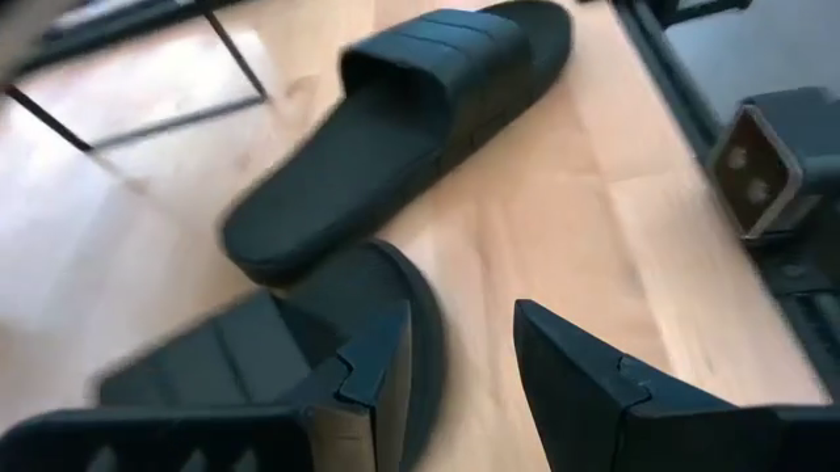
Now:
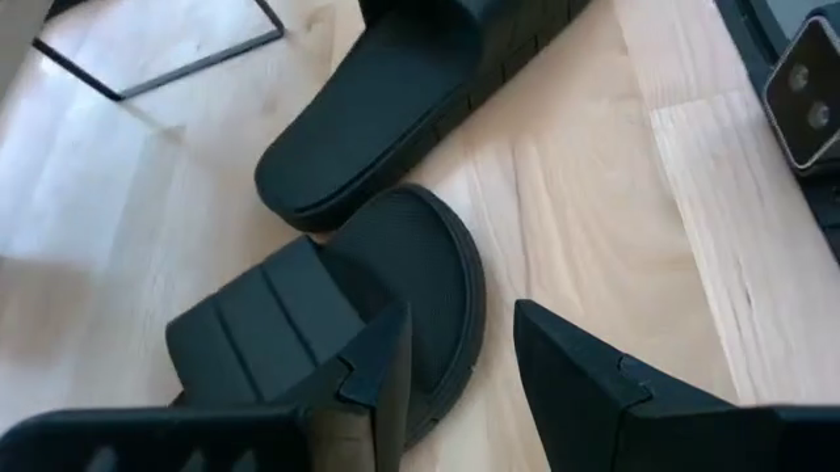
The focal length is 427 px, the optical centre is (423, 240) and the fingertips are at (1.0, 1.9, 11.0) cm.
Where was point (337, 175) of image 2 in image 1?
[305, 228]
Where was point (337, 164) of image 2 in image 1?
[306, 218]
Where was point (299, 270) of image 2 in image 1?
[255, 323]
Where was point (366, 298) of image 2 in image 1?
[319, 349]
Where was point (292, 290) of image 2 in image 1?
[243, 342]
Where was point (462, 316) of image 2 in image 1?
[425, 370]
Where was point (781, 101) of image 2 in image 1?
[725, 177]
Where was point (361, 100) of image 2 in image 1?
[334, 160]
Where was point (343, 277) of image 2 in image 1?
[300, 331]
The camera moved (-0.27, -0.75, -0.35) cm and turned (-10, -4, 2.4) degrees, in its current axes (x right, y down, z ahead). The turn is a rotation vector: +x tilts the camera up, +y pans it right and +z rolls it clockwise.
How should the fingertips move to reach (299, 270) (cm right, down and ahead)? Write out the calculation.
Match in image 1: (255, 323)
Lens distortion: small
Corrected for the turn = (255, 323) rotated by (10, 4, -2.4) degrees = (293, 252)
Shift in y = 252 − 270 = -18 px
Pixels from centre = 252 − 240 = 12 px
Depth = (focal length × move down − pixels from centre × move ahead) / shift = (427 × (-0.75) − 12 × (-0.35)) / (-18) = (-320.25 − (-4.2)) / (-18) = -316.05 / (-18) = 17.6 cm
Right of the camera = (x − centre x) × depth / focal length = (299 − 423) × 17.6 / 427 = -5.1 cm
Down from the camera = (y − centre y) × depth / focal length = (270 − 240) × 17.6 / 427 = 1.2 cm
Offset = (right, down, depth) − fingertips = (-5.1, 1.2, 17.6) − (1.0, 1.9, 11.0) = (-6.1, -0.7, 6.6) cm
Would closing now pinch that exact spot? no
